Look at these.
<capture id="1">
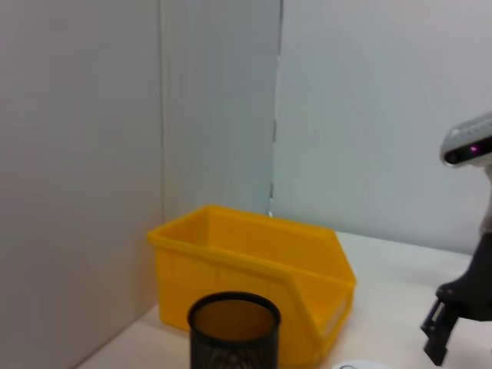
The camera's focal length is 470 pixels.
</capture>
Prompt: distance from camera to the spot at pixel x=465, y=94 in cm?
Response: About 79.2 centimetres.

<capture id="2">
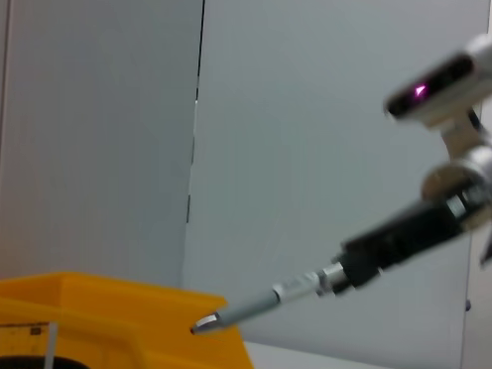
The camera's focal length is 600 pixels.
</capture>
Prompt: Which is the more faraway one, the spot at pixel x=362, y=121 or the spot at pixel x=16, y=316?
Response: The spot at pixel x=362, y=121.

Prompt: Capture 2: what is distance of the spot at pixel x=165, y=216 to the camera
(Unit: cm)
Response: About 86.5 centimetres.

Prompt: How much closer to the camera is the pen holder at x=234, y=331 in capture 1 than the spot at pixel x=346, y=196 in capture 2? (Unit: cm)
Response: 38.2 centimetres.

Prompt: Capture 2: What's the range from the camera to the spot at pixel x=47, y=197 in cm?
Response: About 61.9 centimetres.

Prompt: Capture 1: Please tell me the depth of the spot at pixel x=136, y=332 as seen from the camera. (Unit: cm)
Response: About 57.3 centimetres.

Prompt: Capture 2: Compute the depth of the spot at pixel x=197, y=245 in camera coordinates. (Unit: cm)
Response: About 91.9 centimetres.

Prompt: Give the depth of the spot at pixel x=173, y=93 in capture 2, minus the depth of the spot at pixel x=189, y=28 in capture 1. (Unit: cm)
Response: 24.8 centimetres.

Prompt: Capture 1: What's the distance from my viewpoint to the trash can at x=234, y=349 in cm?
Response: About 37.9 centimetres.

